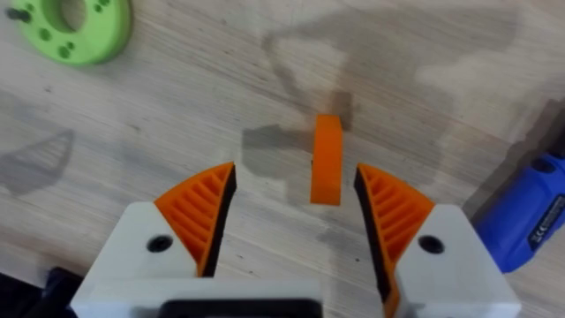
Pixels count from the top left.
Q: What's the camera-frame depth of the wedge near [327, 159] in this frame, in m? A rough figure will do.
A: 0.21 m
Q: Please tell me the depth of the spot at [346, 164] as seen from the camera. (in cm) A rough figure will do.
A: 29 cm
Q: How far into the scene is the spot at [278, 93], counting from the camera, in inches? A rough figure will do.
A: 11 in
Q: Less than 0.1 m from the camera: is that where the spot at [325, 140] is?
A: No
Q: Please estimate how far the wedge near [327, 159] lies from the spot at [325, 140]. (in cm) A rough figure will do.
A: 2 cm
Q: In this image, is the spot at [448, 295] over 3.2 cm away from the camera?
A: Yes
